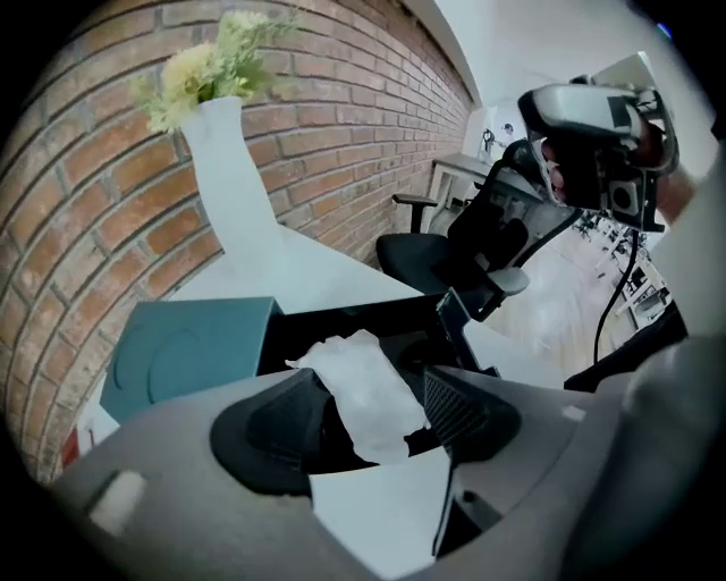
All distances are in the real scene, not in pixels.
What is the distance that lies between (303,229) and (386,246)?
0.422 m

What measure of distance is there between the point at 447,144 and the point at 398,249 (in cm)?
122.1

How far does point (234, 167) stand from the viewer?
14.9 cm

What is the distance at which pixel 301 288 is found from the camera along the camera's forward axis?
241mm

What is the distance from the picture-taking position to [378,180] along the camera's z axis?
0.630 metres

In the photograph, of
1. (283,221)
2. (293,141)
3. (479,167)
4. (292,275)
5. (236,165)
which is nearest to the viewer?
(236,165)

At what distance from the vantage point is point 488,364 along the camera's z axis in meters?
0.172

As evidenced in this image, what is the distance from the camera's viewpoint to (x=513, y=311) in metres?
1.122

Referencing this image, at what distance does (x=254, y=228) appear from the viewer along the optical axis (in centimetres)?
20.8

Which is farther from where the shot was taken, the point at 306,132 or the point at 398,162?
the point at 398,162

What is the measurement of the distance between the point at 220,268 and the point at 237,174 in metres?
0.192

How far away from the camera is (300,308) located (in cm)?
22.1

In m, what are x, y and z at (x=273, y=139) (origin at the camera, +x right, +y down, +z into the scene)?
(-0.185, -0.304, 0.259)

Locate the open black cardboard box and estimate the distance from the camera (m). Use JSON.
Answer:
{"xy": [339, 321], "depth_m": 0.171}

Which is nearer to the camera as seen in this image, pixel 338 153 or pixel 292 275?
pixel 292 275

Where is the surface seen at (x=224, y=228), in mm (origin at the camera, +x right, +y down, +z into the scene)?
(-186, -79, 183)

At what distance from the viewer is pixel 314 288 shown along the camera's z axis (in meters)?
0.242

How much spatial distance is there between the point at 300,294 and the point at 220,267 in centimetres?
19.2

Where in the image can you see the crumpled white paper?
(363, 386)
